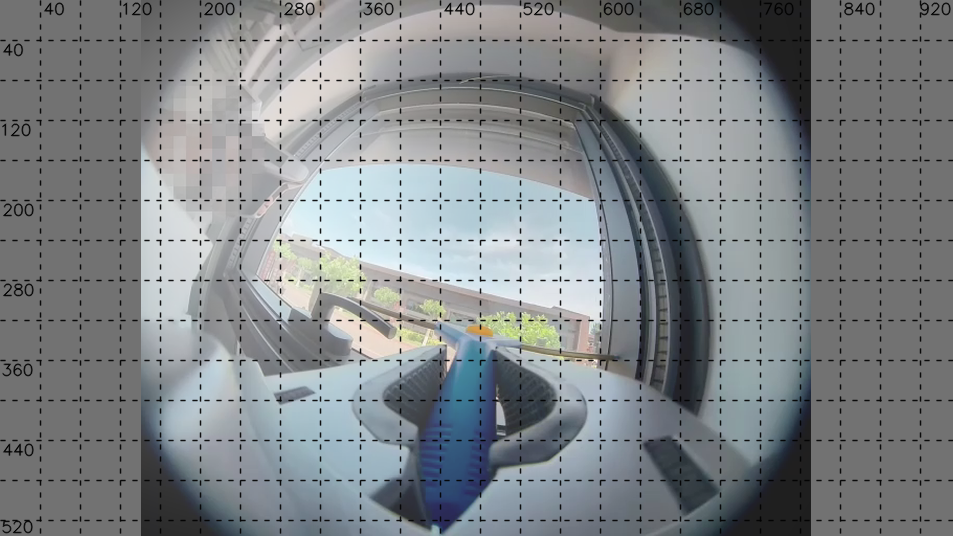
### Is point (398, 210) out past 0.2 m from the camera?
yes

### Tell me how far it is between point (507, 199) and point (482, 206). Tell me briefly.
Looks like 0.073 m.

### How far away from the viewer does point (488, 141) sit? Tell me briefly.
0.449 m.

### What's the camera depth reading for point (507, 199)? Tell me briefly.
Estimated at 0.405 m.

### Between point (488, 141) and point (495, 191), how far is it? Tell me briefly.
About 0.219 m apart.

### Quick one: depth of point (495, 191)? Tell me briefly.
About 0.410 m.

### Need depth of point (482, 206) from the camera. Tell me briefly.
Roughly 0.407 m.

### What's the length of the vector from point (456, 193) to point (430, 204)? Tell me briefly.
0.080 m

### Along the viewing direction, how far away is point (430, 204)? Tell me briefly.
Approximately 0.417 m.

